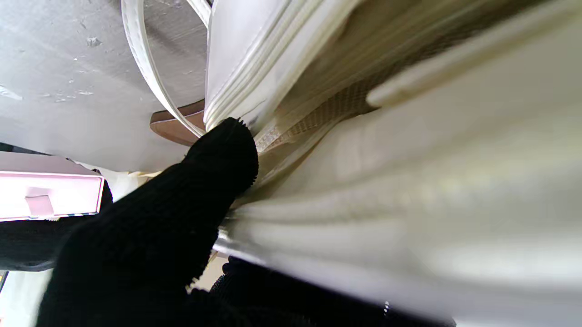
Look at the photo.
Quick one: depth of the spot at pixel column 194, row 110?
315 mm.
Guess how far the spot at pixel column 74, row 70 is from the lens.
275 mm.
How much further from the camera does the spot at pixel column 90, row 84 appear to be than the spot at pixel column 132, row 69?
42 mm.
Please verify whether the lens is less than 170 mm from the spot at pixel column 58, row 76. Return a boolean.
False
